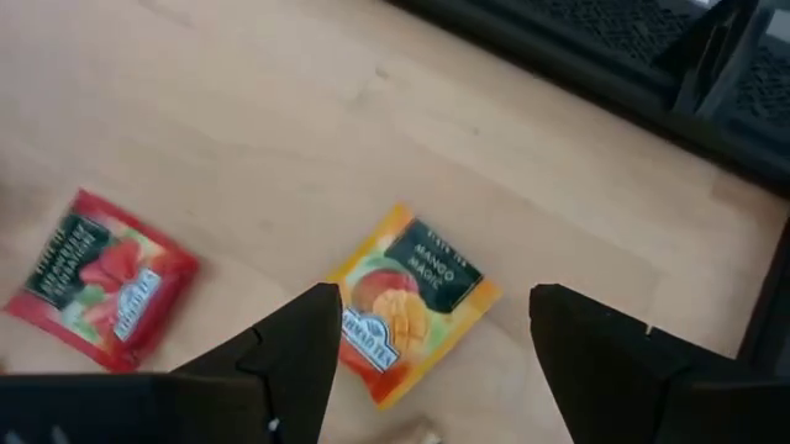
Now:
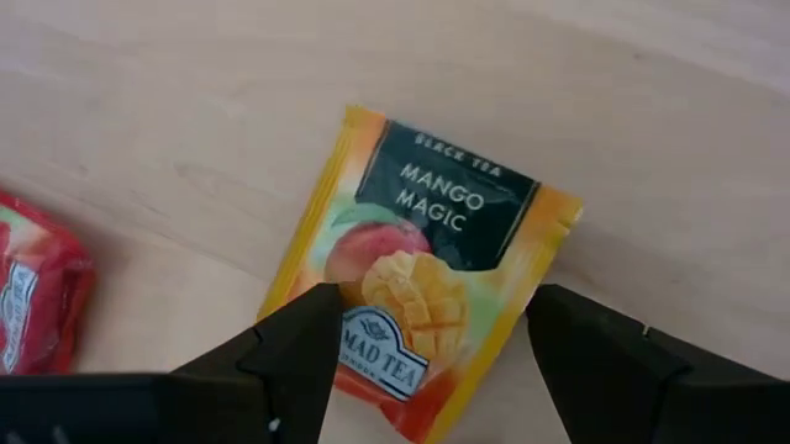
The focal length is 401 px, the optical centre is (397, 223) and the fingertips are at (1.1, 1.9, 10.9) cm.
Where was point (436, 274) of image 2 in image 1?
[417, 307]
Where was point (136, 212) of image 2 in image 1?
[224, 245]
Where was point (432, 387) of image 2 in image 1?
[396, 371]
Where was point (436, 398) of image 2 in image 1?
[396, 379]
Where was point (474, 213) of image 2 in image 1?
[446, 282]
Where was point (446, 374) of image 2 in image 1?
[406, 365]
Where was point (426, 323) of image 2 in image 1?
[405, 332]
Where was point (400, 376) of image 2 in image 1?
[382, 359]
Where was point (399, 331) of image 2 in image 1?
[388, 332]
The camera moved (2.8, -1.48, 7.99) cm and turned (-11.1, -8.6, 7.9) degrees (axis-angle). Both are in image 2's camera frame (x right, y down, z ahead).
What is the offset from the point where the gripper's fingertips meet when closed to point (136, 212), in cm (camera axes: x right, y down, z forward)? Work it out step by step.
Same point in image 1: (224, 245)
Lens distortion: small
Without the rotation = (224, 245) rotated by (11.1, 8.6, -7.9) degrees = (290, 186)
Parallax in x = 290 − 136 = 154 px
Pixels from centre = 290 − 397 = -107 px
Depth = (focal length × move right − pixels from centre × move ahead) ÷ parallax = (401 × 2.8 − (-107) × 7.99) ÷ 154 = (1122.8 − (-854.93)) ÷ 154 = 1977.73 ÷ 154 = 12.8 cm
Right of the camera = (x − centre x) × depth ÷ focal length = (136 − 397) × 12.8 ÷ 401 = -8.3 cm
Down from the camera = (y − centre y) × depth ÷ focal length = (212 − 223) × 12.8 ÷ 401 = -0.4 cm
From the fingertips = (right, down, depth) − fingertips = (-8.3, -0.4, 12.8) − (1.1, 1.9, 10.9) = (-9.4, -2.3, 1.9) cm
Would closing now pinch that exact spot? no
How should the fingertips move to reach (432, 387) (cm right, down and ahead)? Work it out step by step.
Same point in image 1: (396, 371)
Lens distortion: small
Without the rotation = (396, 371) rotated by (11.1, 8.6, -7.9) degrees = (470, 284)
Parallax in y = 284 − 387 = -103 px
Pixels from centre = 284 − 223 = 61 px
Depth = (focal length × move down − pixels from centre × move ahead) ÷ parallax = (401 × (-1.48) − 61 × 7.99) ÷ (-103) = (-593.48 − 487.39) ÷ (-103) = -1080.87 ÷ (-103) = 10.5 cm
Right of the camera = (x − centre x) × depth ÷ focal length = (432 − 397) × 10.5 ÷ 401 = 0.9 cm
Down from the camera = (y − centre y) × depth ÷ focal length = (387 − 223) × 10.5 ÷ 401 = 4.3 cm
From the fingertips = (right, down, depth) − fingertips = (0.9, 4.3, 10.5) − (1.1, 1.9, 10.9) = (-0.2, 2.4, -0.4) cm
Would closing now pinch that exact spot? no
